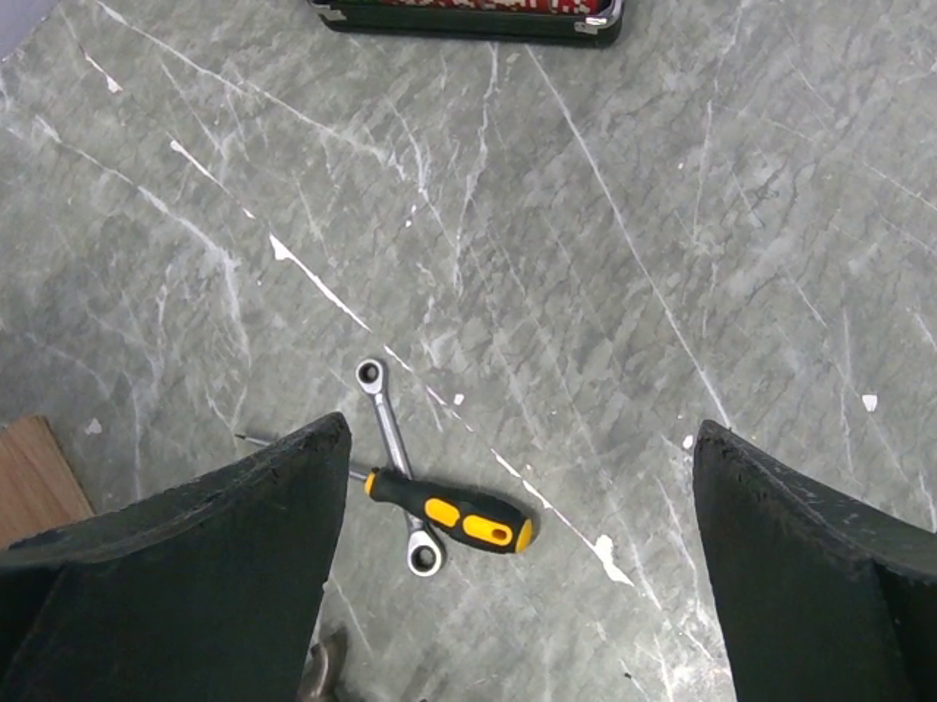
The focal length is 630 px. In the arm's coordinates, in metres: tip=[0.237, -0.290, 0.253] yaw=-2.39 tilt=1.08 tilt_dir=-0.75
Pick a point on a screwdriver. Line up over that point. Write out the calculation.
Screwdriver: pixel (447, 512)
Going straight down, the gripper lands at: (586, 457)
Offset right in the picture ~ -0.077 m
Offset up in the picture ~ -0.033 m
Picture right, in the arm's axes = (cos(yaw), sin(yaw)) = (cos(-2.39), sin(-2.39)) = (-0.731, -0.683)
Picture up, in the arm's axes = (-sin(yaw), cos(yaw)) = (0.683, -0.731)
Move = offset right * picture right + offset up * picture up = -0.077 * (-0.731, -0.683) + (-0.033) * (0.683, -0.731) = (0.034, 0.077) m
New position = tip + move = (0.237, -0.290) + (0.034, 0.077) = (0.271, -0.213) m
Distance to move = sqrt(0.034**2 + 0.077**2) = 0.084 m
Lined up already (within 0.02 m)? 0.084 >= 0.02, so no
